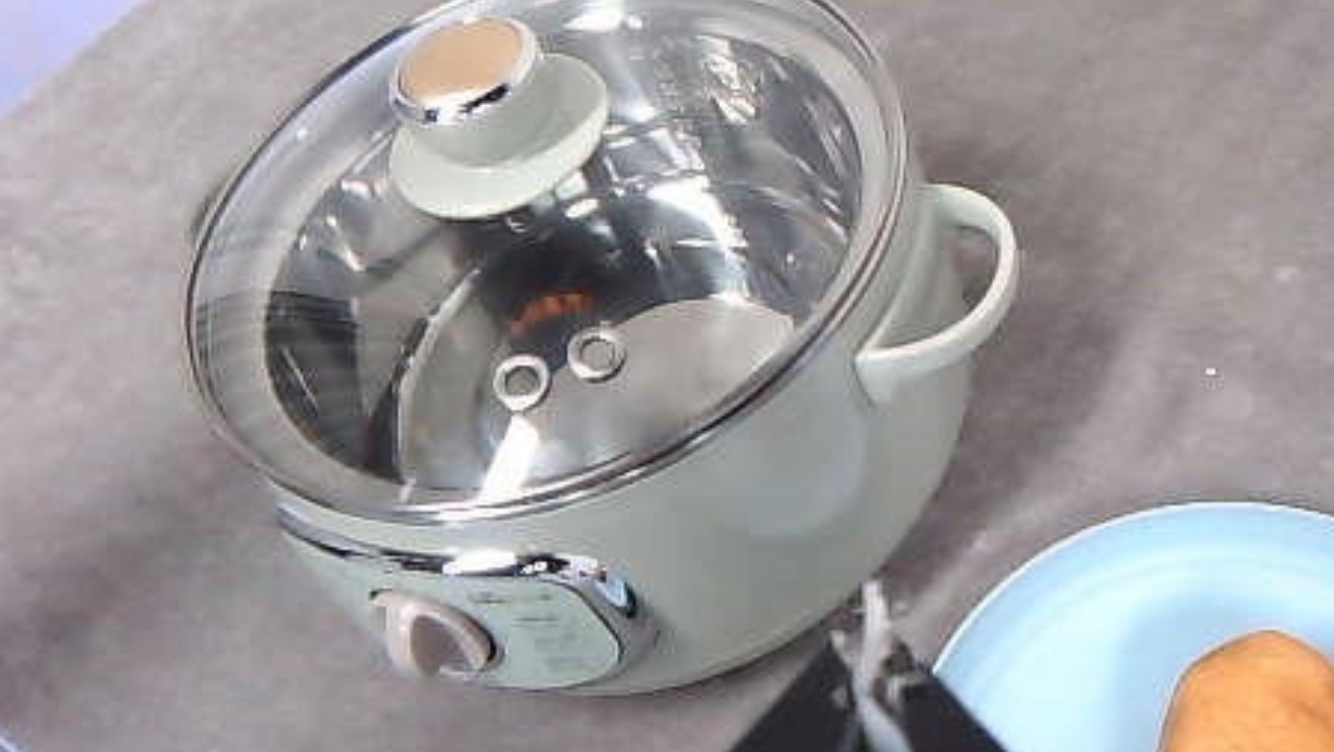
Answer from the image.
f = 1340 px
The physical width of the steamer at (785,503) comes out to 0.229 m.
